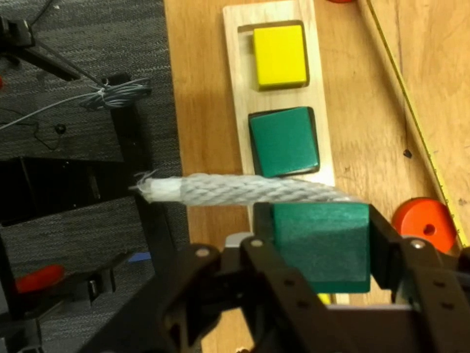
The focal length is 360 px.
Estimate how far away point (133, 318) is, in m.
0.09
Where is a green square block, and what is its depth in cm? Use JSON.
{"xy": [321, 229], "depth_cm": 14.8}
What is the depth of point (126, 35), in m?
1.09
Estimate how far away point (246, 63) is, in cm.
21.0
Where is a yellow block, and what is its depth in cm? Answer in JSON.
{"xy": [278, 40], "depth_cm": 20.4}
